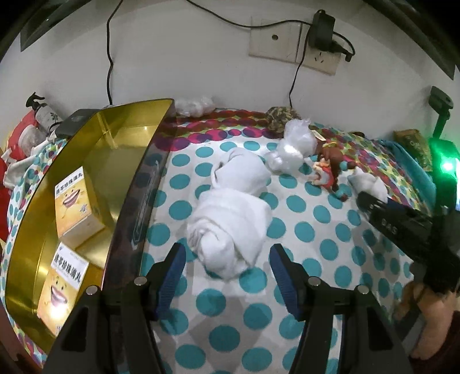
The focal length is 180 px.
- range to the long gold tin tray seen at (120, 146): 24.0 cm
- estimated width of the white towel seen at (227, 226): 6.0 cm
- estimated depth of the yellow medicine box seen at (79, 217): 12.6 cm
